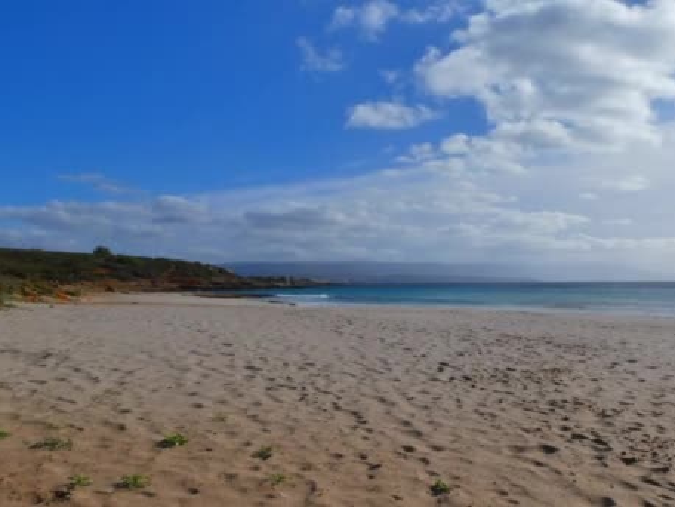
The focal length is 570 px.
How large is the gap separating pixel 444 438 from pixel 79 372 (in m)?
5.86

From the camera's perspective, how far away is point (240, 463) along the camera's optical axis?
17.2 ft

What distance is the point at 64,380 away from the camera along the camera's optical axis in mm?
8329

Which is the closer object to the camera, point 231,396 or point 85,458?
point 85,458

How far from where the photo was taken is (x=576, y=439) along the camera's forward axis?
6.47 m

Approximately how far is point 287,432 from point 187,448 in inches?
44.9

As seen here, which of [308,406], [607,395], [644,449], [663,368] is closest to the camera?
[644,449]

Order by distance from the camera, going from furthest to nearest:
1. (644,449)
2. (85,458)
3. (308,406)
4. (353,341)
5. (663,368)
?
1. (353,341)
2. (663,368)
3. (308,406)
4. (644,449)
5. (85,458)

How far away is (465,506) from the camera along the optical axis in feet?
15.0

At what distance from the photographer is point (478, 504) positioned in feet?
15.1

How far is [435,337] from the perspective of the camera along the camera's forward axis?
1553 centimetres

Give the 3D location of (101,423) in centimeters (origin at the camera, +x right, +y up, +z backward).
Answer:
(-265, -190, -631)

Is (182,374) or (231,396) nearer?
(231,396)

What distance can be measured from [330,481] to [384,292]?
60005 millimetres

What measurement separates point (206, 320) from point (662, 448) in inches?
570

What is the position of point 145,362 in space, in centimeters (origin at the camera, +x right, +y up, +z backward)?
(-341, -194, -1002)

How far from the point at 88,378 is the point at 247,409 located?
9.86 ft

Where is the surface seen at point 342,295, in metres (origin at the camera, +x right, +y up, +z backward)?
(0.48, -4.07, -54.20)

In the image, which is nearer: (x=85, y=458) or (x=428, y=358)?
(x=85, y=458)

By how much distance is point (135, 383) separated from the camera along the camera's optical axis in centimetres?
834

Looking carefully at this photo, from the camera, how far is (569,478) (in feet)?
17.4

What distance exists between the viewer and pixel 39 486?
4.58 meters

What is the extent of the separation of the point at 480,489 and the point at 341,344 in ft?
28.0
